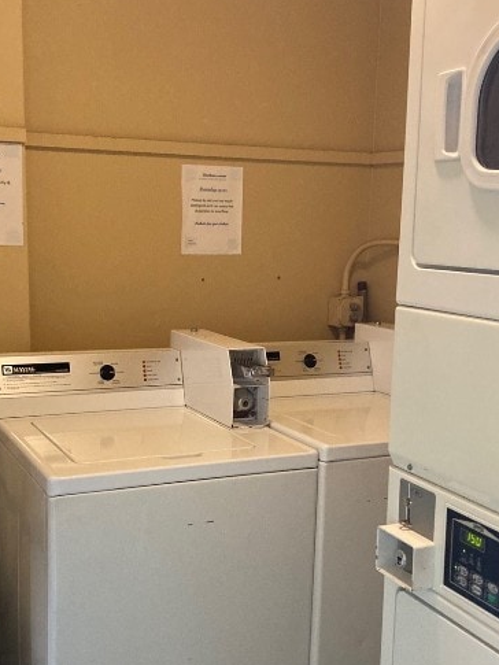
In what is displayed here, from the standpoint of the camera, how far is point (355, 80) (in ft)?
9.41

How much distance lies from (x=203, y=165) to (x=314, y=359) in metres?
0.72

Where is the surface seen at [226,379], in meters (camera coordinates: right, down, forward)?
(-0.06, 0.12, 2.08)

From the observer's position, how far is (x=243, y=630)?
72.9 inches

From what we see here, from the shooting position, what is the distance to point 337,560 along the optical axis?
193cm

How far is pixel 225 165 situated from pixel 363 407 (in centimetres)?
91

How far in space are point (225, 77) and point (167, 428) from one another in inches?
47.3

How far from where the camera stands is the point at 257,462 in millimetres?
1819

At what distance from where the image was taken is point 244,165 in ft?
8.84

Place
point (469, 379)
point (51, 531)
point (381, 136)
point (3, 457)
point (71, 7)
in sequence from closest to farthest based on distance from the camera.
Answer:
point (469, 379), point (51, 531), point (3, 457), point (71, 7), point (381, 136)

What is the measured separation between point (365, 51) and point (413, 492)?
2.04 metres

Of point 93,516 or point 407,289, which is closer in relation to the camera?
point 407,289

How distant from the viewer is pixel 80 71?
2.43 meters

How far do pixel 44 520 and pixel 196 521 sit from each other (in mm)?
328

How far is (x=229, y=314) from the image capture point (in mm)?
2733

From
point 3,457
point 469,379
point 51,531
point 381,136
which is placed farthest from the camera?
point 381,136

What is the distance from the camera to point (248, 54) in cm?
267

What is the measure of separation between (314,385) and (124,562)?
961 mm

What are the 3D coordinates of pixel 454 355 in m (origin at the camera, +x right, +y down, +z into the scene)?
(0.28, 0.03, 1.14)

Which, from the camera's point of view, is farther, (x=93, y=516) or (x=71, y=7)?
(x=71, y=7)

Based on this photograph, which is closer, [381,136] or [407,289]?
[407,289]

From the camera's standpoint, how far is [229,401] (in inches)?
81.3

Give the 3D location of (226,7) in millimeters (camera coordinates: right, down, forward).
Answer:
(-72, -1013, 2615)
